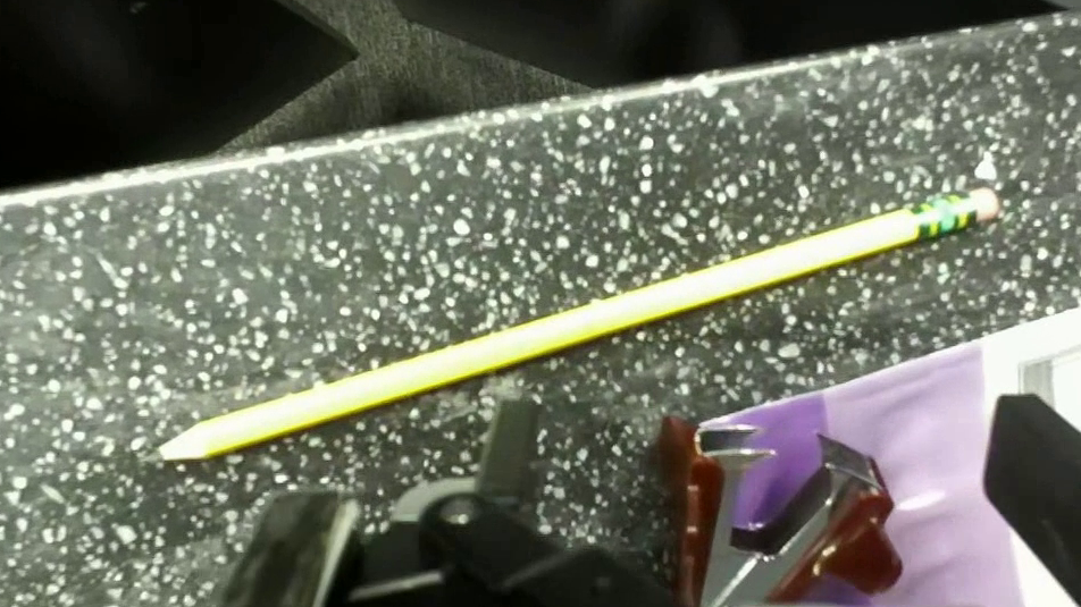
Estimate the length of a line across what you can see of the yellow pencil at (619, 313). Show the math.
Physical size ≈ 19.1 cm
Edge pixels: (160, 453), (998, 199)
Size in pixels = √((998 - 160)² + (453 - 199)²) = 876 px
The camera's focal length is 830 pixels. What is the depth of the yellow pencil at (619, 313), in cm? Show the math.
Distance from the camera = focal length · physical size / size in pixels = 830 · 19.1 / 876 = 18.1 cm
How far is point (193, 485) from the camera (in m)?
0.179
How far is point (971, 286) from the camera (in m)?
0.199
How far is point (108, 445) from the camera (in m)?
0.174
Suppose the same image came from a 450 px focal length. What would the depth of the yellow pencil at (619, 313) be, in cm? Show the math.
Distance from the camera = focal length · physical size / size in pixels = 450 · 19.1 / 876 = 9.8 cm
